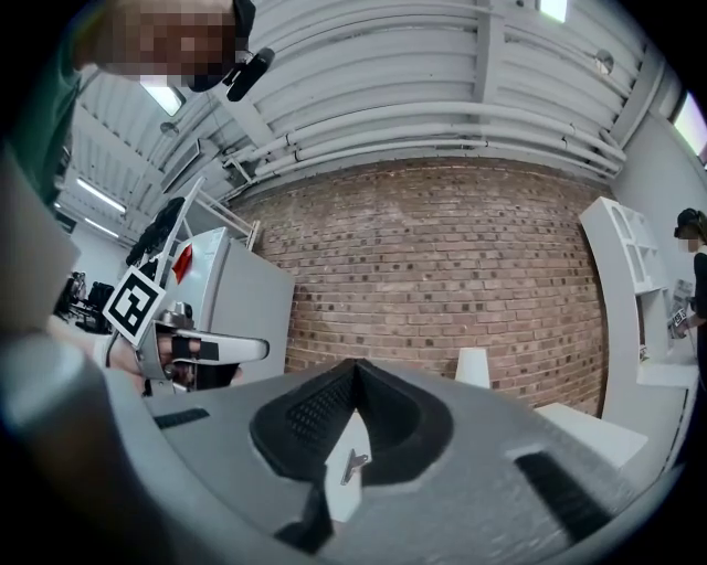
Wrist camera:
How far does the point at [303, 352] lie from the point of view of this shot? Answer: 92.4 cm.
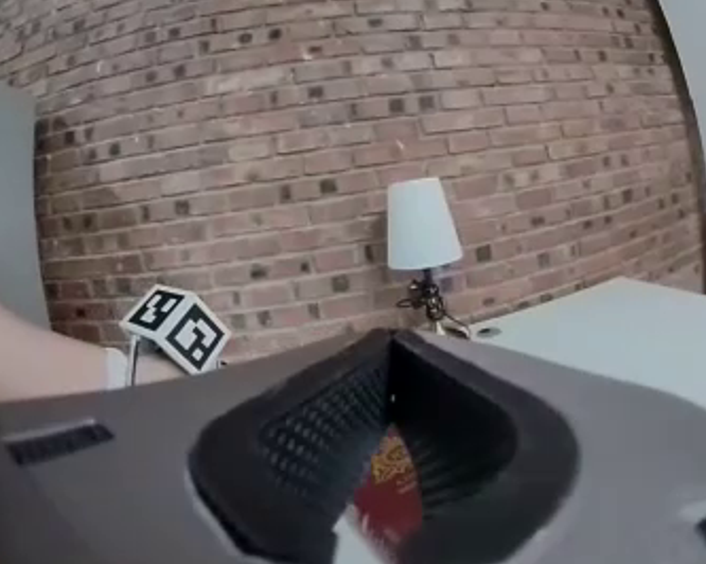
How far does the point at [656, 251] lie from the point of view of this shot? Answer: 80.3 cm.
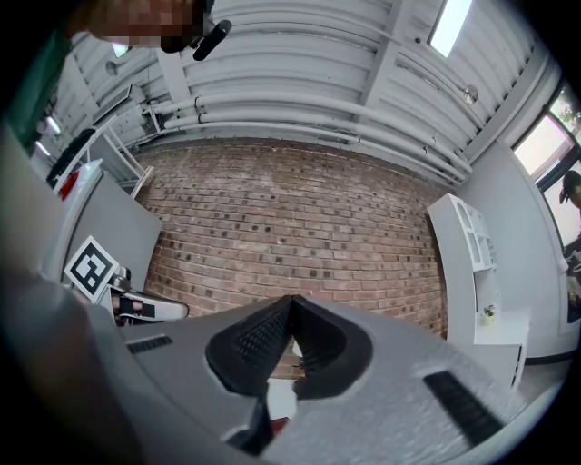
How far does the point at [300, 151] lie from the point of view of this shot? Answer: 117.0 cm.
